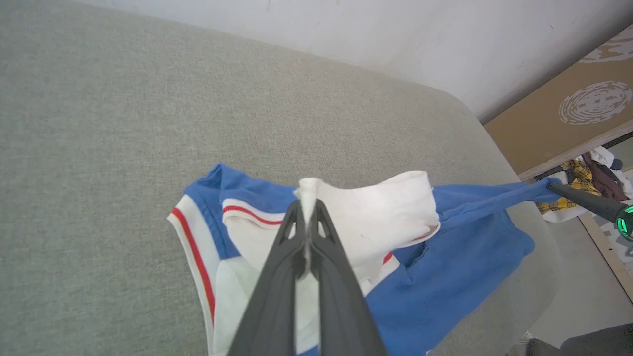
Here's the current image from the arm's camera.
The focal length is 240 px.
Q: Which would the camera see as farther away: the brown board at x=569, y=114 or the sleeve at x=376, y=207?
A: It's the brown board.
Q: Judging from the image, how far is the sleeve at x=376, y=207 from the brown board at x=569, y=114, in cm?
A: Just about 100.8 centimeters.
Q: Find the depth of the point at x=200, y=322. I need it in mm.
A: That's 153 millimeters.
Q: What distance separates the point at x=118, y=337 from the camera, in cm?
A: Maybe 13.3 centimeters.
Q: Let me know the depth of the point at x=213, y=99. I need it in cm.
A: The camera is 24.2 centimeters from the point at x=213, y=99.
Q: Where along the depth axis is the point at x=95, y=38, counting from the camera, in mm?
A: The camera is 226 millimeters from the point at x=95, y=38.
